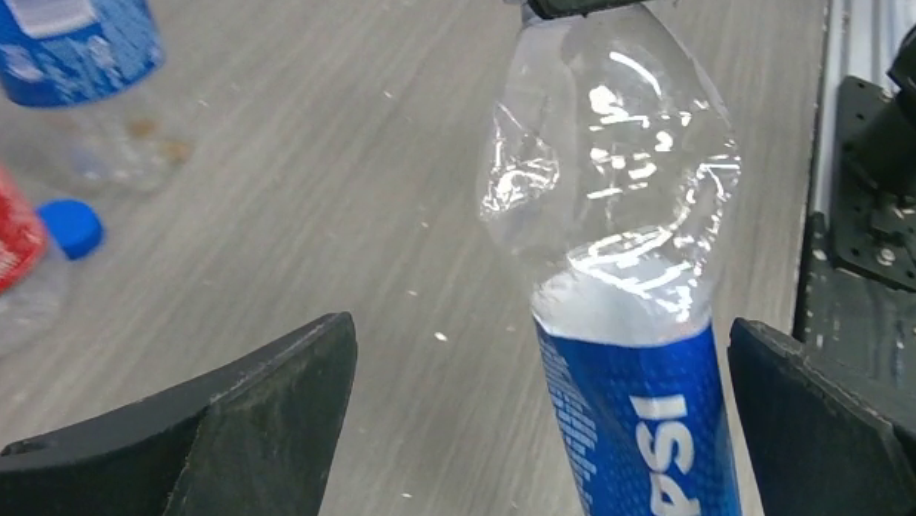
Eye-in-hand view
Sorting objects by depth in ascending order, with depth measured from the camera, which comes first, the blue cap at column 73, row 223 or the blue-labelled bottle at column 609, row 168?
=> The blue-labelled bottle.
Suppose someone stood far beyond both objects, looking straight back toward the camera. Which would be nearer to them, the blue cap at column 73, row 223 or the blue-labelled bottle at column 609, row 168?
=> The blue cap.
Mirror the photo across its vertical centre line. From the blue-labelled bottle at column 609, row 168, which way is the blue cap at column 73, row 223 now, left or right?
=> Right.
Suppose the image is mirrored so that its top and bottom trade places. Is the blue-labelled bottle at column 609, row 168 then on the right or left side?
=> Right.
